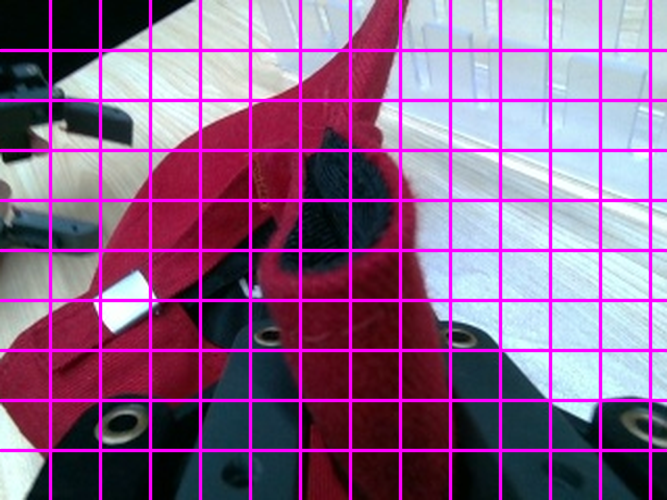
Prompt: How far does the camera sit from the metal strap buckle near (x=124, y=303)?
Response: 20.8 cm

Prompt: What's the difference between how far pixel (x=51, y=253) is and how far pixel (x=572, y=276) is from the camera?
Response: 9.1 cm

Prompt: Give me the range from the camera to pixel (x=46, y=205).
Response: 33.9 cm

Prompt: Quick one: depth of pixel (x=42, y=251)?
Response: 29.4 cm

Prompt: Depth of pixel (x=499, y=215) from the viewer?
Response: 23.9 cm

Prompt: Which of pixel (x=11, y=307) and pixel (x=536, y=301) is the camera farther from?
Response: pixel (x=11, y=307)

